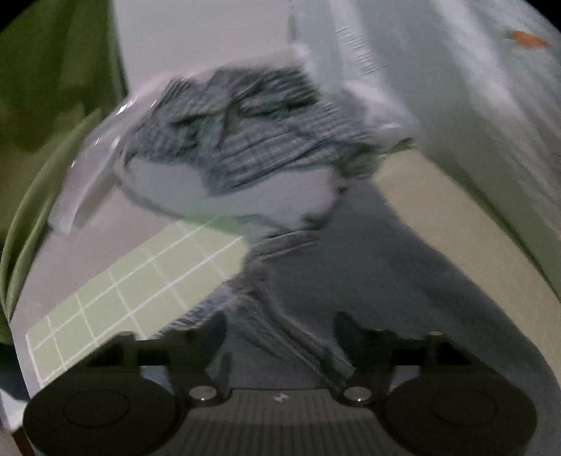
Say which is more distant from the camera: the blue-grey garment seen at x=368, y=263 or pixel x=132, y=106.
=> Pixel x=132, y=106
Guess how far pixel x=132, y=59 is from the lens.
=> ~28.4 centimeters
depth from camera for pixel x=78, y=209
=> ~26.0 centimeters
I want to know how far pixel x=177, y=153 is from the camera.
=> ~26.5 centimeters
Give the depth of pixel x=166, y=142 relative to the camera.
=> ~25.7 centimeters
